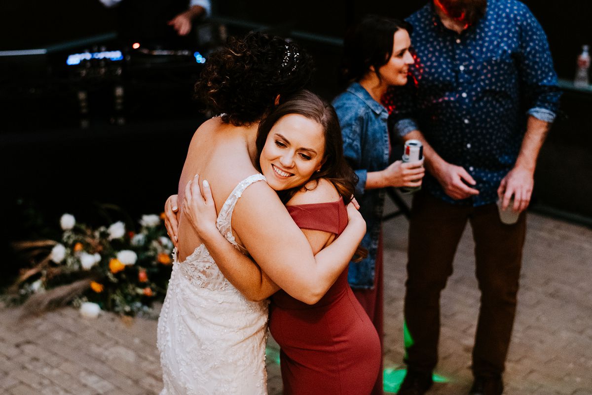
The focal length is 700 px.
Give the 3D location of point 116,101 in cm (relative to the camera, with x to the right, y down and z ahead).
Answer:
(-122, -66, 476)

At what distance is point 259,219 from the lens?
2012mm

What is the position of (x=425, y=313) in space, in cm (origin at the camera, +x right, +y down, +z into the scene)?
(65, 58, 346)

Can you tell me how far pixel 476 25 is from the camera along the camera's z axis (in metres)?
3.03

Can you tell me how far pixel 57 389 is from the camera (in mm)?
3623

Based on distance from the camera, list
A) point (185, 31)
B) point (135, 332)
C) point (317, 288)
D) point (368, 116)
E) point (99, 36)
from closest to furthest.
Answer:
point (317, 288)
point (368, 116)
point (135, 332)
point (185, 31)
point (99, 36)

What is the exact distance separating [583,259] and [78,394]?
3.50 m

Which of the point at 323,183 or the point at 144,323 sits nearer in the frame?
the point at 323,183

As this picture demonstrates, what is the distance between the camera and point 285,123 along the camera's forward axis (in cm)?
212

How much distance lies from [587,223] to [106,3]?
4.04 meters

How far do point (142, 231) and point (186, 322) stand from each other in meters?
2.45

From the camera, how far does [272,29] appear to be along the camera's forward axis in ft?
17.2

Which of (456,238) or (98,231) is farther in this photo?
(98,231)

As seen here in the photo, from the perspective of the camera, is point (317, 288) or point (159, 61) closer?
point (317, 288)

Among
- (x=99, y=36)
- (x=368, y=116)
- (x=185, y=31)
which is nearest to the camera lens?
(x=368, y=116)

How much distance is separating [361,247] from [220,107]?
0.71 metres

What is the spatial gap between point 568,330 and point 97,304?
2863 millimetres

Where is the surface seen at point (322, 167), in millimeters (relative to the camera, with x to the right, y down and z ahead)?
(86, -96, 2232)

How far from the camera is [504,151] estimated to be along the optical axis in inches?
127

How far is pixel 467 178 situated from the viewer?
3.09 metres

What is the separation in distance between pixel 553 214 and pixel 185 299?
4.17 m

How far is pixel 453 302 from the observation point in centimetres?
446

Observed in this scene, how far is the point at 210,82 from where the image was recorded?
86.8 inches
